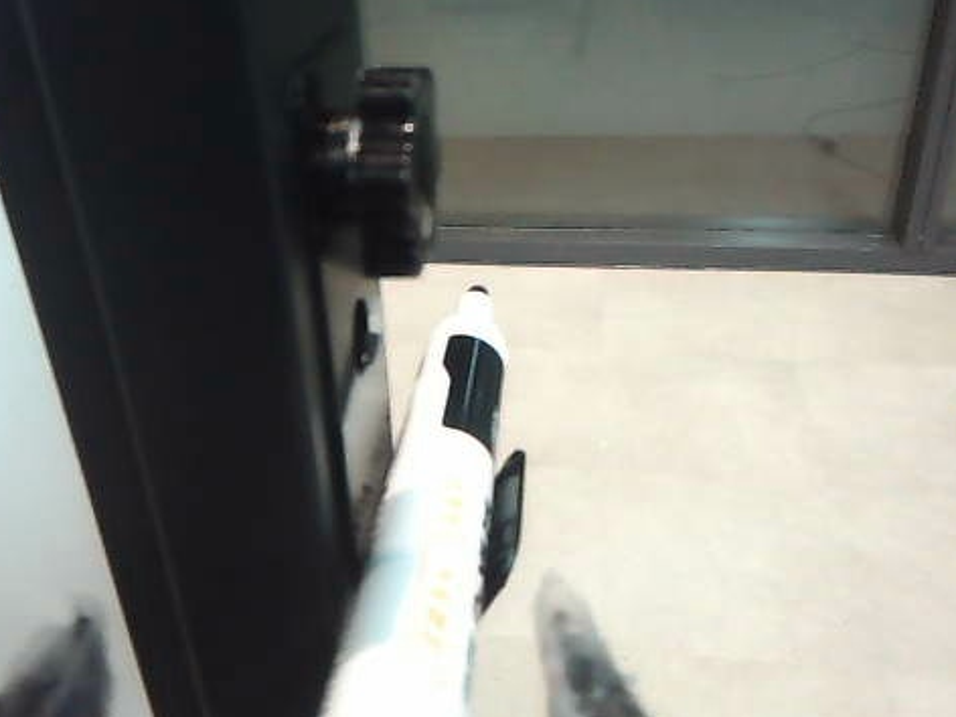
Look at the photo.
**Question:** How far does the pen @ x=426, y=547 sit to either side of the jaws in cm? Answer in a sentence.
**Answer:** Seen from the wrist camera, the pen @ x=426, y=547 is offset from the fingertips by 1.1 cm right.

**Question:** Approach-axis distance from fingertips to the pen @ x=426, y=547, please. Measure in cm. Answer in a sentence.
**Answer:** The approach-axis offset between the TCP and the pen @ x=426, y=547 is 1.1 cm.

